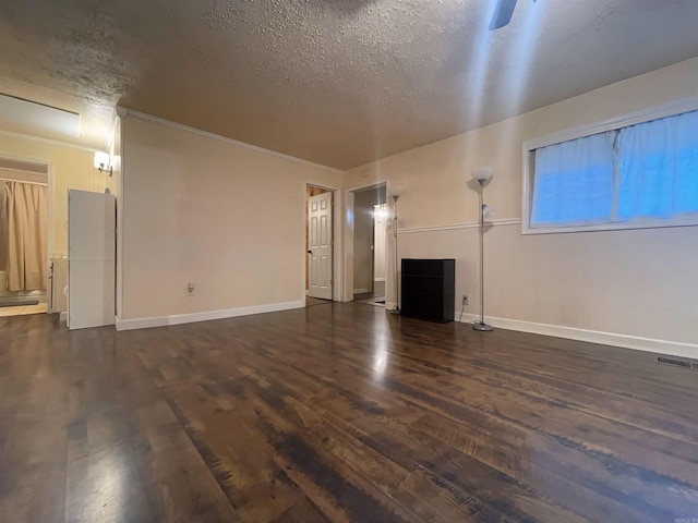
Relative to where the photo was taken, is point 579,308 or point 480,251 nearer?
point 579,308

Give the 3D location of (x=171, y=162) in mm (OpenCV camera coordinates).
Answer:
(-2198, -1224, 3656)

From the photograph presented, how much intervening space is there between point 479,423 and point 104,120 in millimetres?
5061

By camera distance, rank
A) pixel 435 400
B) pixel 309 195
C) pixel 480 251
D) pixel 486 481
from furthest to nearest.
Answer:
pixel 309 195
pixel 480 251
pixel 435 400
pixel 486 481

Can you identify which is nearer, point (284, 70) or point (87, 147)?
point (284, 70)

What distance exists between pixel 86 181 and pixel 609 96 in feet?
22.9

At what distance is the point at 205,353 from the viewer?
8.32 ft

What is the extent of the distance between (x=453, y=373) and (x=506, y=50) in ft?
8.32

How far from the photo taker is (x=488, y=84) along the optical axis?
2820 millimetres

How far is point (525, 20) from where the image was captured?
204 cm

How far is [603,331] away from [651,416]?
1.62 metres

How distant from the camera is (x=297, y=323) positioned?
148 inches

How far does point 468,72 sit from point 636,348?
9.55ft

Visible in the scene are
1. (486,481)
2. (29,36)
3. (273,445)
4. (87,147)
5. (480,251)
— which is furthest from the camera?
(87,147)

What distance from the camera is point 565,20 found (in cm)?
204

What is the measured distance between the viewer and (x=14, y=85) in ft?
9.57

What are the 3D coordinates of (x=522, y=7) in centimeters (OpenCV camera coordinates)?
(114, -166, 192)

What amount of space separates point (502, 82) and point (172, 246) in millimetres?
4030

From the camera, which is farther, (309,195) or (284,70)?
(309,195)

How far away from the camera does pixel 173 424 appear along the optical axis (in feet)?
4.73

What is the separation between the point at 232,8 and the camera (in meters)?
1.95

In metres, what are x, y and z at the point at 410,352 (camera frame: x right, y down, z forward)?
(0.54, 0.79, 2.57)

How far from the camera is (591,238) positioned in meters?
2.94
